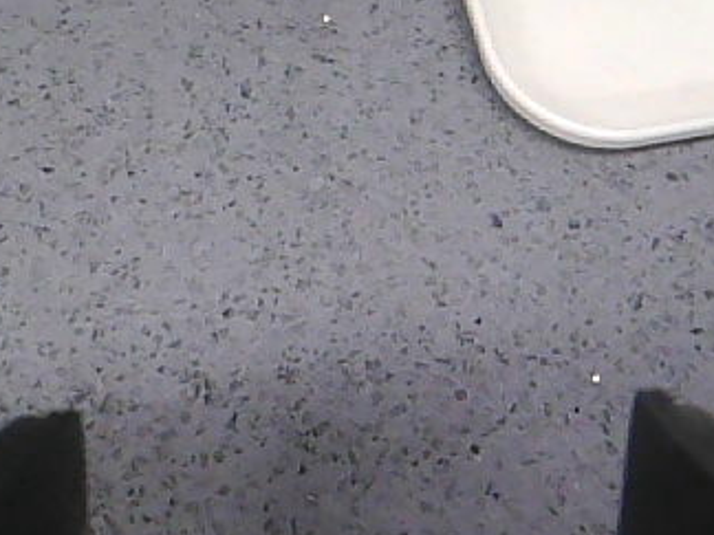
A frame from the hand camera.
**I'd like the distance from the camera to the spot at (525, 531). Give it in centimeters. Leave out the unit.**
24.8

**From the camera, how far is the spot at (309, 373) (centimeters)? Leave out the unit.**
25.7

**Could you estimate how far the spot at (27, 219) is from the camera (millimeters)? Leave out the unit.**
266

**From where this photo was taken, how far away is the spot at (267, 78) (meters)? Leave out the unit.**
0.287

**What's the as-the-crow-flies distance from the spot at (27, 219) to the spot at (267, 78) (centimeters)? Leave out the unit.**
7.2

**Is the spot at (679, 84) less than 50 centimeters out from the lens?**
Yes.

